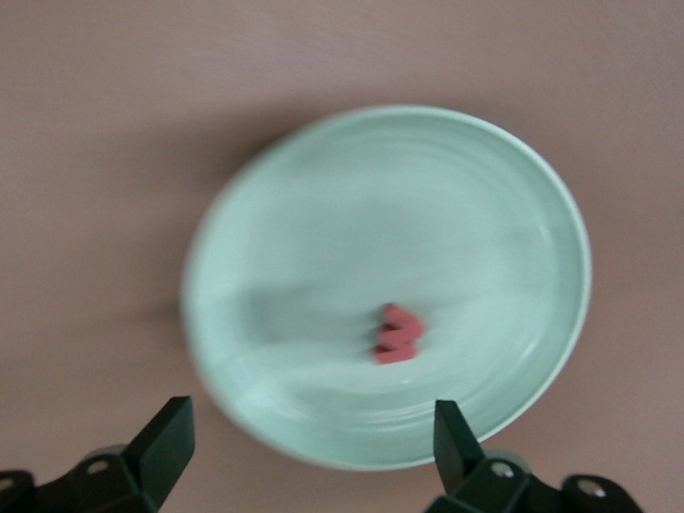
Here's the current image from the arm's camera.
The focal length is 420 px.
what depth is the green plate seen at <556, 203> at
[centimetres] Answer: Around 19.3cm.
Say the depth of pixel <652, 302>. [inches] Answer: It's roughly 9.6in from the lens.
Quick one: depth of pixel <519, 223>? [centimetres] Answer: 20.9cm or so.
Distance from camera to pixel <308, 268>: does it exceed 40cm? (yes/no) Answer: No.
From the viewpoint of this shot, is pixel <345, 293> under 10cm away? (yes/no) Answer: No.
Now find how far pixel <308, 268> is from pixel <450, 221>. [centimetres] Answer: The distance is about 7.7cm.
